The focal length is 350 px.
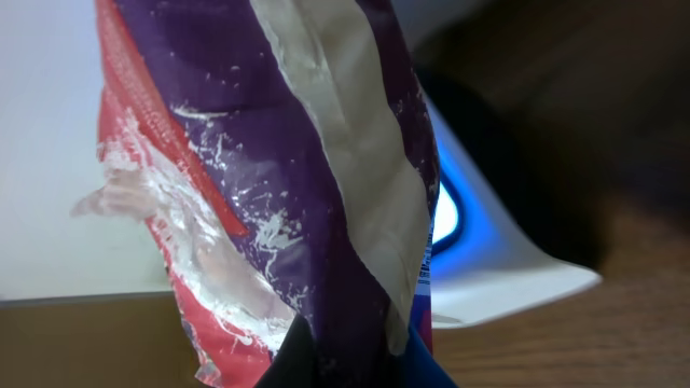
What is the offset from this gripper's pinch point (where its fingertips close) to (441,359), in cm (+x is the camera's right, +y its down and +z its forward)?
(6.2, 6.8, 11.9)

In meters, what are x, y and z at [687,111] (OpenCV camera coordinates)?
(0.128, -0.030, 0.129)

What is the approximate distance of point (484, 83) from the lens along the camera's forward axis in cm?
20.7

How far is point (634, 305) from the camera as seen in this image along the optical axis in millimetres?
136

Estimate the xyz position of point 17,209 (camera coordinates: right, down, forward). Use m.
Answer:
(-0.336, 0.018, 0.360)

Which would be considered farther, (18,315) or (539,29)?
(18,315)

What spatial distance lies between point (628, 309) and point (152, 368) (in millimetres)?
879

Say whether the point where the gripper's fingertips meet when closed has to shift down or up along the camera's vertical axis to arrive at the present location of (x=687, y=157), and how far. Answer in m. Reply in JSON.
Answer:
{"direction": "up", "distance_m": 0.048}

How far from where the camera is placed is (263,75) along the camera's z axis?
0.219 ft

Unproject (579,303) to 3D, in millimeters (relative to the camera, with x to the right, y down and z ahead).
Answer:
(105, 49, 153)

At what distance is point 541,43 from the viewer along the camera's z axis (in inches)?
7.04

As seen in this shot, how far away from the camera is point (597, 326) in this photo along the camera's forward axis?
0.480 ft

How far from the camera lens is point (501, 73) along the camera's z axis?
197 millimetres

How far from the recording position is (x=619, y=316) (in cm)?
14.0

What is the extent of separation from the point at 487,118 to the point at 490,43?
0.149ft

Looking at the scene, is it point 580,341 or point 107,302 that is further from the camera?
point 107,302

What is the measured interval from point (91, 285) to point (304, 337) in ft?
2.54

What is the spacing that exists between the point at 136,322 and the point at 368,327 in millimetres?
883

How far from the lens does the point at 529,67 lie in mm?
183

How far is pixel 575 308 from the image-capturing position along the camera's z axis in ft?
0.51

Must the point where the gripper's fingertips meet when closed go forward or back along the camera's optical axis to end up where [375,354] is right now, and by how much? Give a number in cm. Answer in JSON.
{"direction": "back", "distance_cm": 3.5}

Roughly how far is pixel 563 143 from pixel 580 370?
0.10 m

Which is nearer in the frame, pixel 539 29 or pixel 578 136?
pixel 578 136

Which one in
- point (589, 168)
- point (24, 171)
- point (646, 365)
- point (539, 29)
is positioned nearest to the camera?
point (646, 365)

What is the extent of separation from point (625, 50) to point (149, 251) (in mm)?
602

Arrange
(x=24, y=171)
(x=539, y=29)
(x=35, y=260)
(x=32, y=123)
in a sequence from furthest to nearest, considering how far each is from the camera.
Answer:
(x=35, y=260) > (x=24, y=171) > (x=32, y=123) > (x=539, y=29)

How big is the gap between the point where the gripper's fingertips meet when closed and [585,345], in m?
0.12
